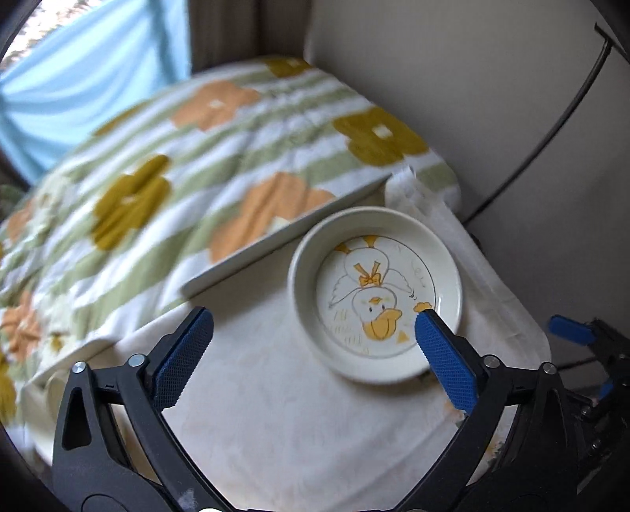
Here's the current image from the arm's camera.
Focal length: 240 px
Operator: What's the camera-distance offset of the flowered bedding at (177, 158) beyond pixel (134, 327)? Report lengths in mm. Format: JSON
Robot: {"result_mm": 217}
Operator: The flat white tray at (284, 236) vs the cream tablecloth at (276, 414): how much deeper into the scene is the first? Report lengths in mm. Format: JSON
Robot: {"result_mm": 64}
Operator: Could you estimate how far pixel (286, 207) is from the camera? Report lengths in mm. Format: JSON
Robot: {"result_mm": 515}
